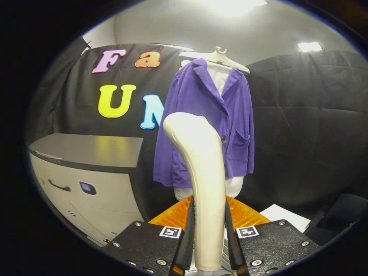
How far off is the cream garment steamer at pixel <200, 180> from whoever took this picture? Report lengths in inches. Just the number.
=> 4.4
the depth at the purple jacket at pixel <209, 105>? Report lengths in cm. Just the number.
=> 45.0
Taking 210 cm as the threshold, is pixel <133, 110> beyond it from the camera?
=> No.
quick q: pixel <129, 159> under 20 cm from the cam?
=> No.
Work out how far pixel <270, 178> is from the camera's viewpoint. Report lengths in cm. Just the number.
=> 72.3
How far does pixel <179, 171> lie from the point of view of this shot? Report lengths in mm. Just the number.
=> 454
